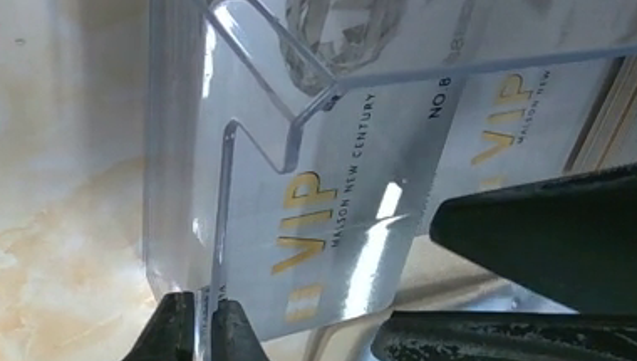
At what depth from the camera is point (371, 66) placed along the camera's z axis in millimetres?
134

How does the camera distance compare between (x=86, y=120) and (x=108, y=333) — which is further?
(x=108, y=333)

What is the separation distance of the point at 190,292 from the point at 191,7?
0.057 meters

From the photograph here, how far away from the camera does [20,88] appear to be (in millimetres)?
135

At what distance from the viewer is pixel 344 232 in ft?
0.521

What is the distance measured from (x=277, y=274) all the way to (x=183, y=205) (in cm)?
2.8

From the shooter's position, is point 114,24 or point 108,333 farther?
point 108,333

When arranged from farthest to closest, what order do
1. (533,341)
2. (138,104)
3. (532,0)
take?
1. (532,0)
2. (138,104)
3. (533,341)

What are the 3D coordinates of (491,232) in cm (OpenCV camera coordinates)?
(3.7, 1.2, 16.4)

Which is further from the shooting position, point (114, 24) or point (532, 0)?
point (532, 0)

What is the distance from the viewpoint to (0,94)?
0.134 meters

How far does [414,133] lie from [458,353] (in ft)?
0.144

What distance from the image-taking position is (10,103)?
13.6cm

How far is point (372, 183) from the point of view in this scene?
15.4cm

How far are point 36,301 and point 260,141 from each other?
3.18 inches

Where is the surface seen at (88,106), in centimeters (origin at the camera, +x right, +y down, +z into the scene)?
(-4.8, -1.5, 14.5)

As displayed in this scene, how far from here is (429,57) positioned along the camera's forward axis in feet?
0.458

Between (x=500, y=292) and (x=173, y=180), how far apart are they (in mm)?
151

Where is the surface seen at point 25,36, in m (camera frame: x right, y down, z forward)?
(-0.055, -0.027, 0.130)

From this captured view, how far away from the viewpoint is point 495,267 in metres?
0.171

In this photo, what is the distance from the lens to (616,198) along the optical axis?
0.149 m

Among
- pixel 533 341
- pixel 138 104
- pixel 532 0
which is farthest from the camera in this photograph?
pixel 532 0
